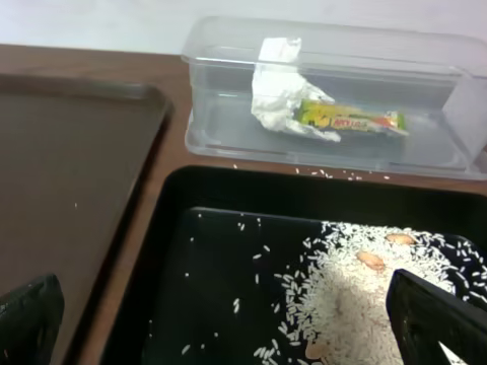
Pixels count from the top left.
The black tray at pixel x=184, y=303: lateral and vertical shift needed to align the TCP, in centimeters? Left by 2.4 cm, down by 9.7 cm
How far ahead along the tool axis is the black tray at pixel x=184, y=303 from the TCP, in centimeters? 9.6 cm
